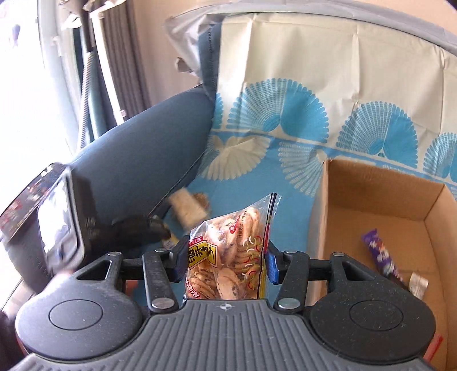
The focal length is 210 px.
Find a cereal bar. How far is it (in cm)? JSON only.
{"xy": [188, 209], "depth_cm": 36.6}
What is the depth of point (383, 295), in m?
0.050
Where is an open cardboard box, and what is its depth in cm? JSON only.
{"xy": [380, 194], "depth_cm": 33.0}
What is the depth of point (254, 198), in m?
0.459
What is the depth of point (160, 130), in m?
0.432
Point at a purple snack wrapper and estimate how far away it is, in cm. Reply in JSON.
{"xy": [381, 255], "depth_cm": 25.7}
